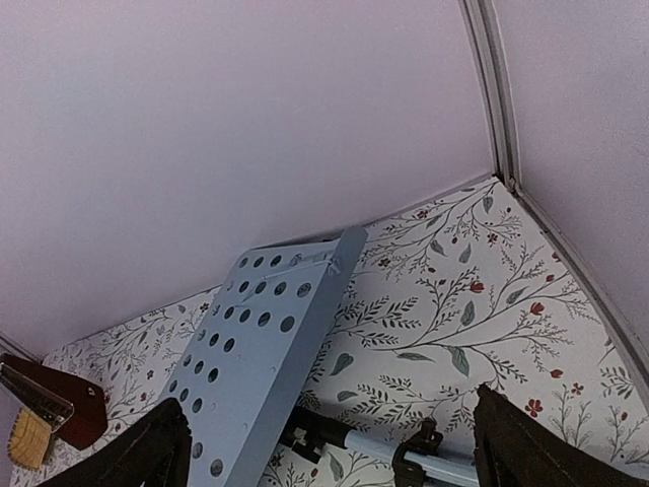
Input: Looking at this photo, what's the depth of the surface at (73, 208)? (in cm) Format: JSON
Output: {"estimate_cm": 44.2}
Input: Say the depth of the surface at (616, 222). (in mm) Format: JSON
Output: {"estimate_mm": 259}
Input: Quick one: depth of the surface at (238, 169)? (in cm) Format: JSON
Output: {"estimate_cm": 44.6}
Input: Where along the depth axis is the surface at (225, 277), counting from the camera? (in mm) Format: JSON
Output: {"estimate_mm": 570}
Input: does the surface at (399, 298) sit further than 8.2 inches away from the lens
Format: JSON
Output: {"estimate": true}
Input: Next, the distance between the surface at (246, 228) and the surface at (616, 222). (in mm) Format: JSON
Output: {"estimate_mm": 477}
